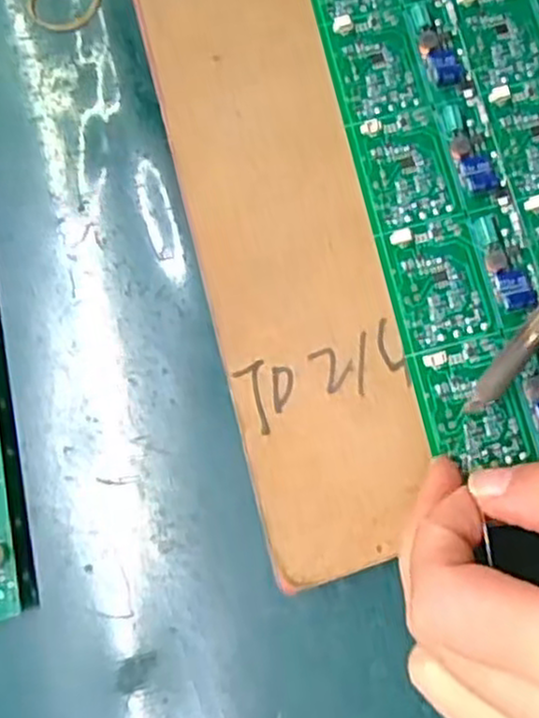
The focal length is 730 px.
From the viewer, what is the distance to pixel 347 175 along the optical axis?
0.27 meters

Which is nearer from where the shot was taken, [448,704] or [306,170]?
[448,704]

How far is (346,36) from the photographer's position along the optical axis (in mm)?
270

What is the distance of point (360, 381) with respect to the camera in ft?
0.87

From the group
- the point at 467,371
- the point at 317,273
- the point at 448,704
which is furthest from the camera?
the point at 317,273

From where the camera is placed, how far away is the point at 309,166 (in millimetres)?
278

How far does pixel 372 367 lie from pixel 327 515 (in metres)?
0.05

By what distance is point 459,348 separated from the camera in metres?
0.25

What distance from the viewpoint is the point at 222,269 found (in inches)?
10.99

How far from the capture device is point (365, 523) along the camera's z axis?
0.26m

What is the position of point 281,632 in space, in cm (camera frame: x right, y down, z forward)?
(0.7, 9.3, 27.7)

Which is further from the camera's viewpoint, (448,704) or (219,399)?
(219,399)

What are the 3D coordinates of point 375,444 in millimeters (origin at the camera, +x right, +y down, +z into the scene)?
(39, 28, 261)

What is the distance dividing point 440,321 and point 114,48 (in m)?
0.19

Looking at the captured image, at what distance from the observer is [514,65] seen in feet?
0.84

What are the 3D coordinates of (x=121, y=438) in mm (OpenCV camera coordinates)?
(-52, 27, 294)

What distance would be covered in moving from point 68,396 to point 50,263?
0.182 ft

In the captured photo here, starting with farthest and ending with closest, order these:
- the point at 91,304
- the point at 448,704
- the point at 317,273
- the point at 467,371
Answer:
the point at 91,304 > the point at 317,273 > the point at 467,371 > the point at 448,704

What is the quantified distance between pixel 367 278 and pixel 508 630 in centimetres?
13.2

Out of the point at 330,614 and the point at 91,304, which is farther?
the point at 91,304

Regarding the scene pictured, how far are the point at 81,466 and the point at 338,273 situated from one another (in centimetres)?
12.0

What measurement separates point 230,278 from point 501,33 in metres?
0.14

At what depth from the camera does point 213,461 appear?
0.948ft
